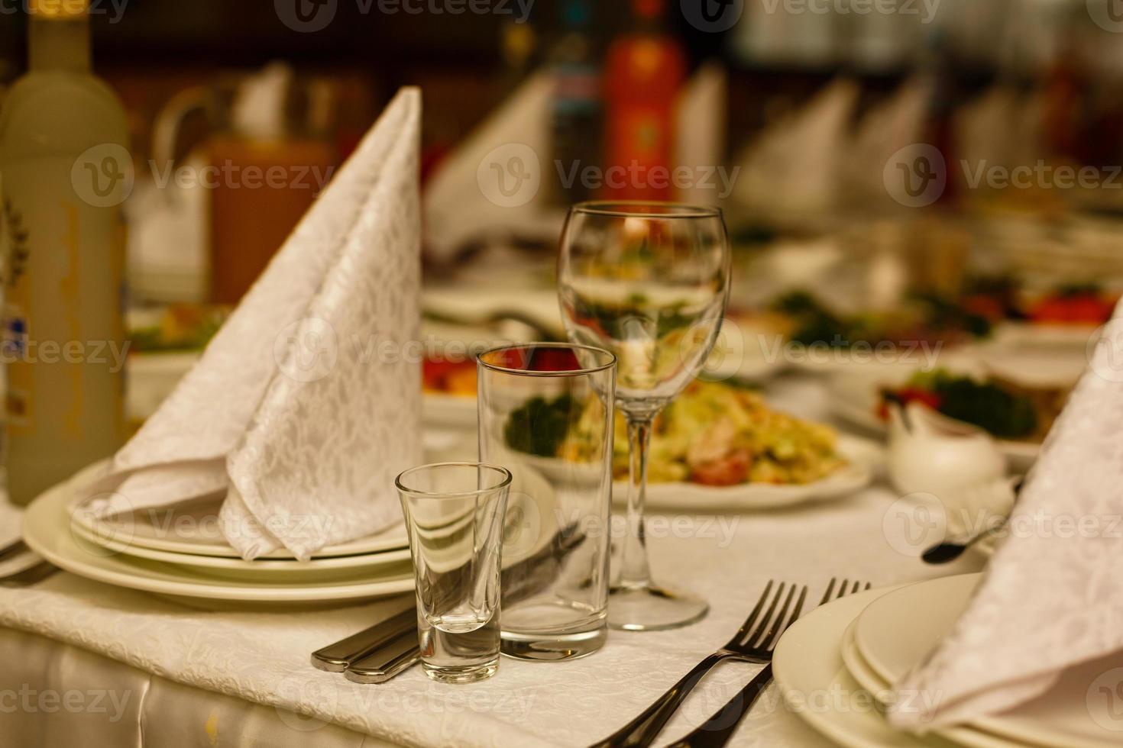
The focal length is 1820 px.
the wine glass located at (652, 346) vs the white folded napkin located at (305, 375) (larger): white folded napkin
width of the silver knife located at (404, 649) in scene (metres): 0.019
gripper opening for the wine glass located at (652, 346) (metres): 0.063
